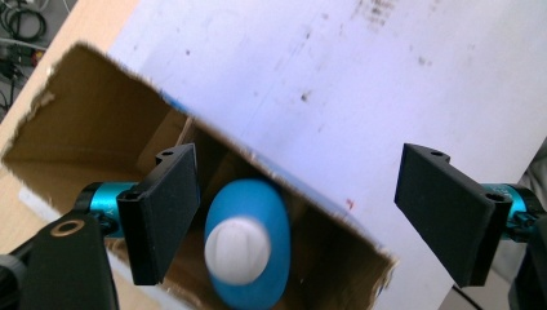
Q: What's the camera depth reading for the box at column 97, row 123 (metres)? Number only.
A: 0.247
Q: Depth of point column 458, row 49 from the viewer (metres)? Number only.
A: 0.324
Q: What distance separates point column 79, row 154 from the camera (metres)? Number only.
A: 0.247
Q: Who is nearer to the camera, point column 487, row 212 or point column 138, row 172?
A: point column 487, row 212
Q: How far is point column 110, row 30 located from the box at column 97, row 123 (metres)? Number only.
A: 0.184
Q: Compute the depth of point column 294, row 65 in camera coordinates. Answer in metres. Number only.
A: 0.336
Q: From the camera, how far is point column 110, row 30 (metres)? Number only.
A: 0.360
